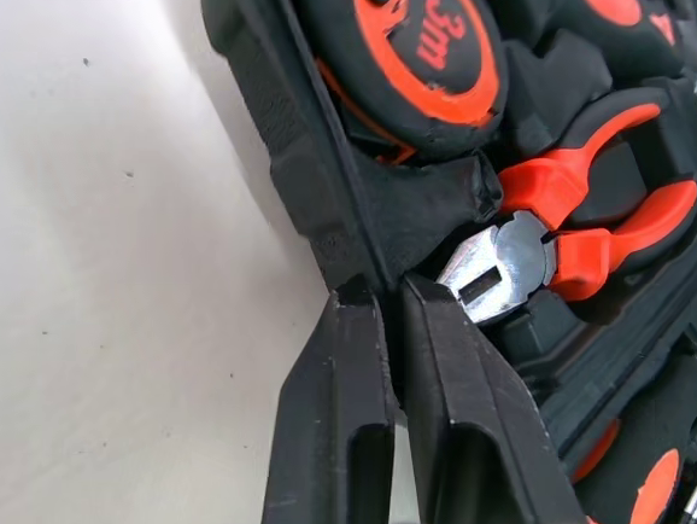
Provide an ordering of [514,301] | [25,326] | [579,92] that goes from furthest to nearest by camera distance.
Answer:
1. [579,92]
2. [514,301]
3. [25,326]

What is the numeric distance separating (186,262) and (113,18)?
0.059 meters

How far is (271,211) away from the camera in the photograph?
11.7 cm

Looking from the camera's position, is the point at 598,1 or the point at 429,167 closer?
the point at 429,167

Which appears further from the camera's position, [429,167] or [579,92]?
[579,92]

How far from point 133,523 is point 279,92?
0.089m

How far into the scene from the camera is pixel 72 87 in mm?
103

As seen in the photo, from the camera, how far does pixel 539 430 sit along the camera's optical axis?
2.43 inches

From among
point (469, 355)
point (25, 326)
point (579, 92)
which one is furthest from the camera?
point (579, 92)

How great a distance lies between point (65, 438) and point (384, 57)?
0.098 m

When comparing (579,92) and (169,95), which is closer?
(169,95)

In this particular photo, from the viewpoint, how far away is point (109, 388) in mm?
96

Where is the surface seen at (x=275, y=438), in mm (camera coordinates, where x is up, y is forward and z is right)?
(-23, 61, -9)

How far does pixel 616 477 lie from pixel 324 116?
0.364 feet

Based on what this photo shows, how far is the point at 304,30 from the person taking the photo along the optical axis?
0.091 meters

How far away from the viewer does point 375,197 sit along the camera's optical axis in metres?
0.102

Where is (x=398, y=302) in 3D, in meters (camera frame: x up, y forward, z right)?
(-0.008, 0.096, 0.010)

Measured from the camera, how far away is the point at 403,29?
0.329ft

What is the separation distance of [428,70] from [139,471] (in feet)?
0.337

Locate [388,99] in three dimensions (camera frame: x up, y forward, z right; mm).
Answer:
(33, 97, 8)

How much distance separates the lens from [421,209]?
107 mm

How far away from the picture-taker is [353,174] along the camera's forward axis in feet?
0.306
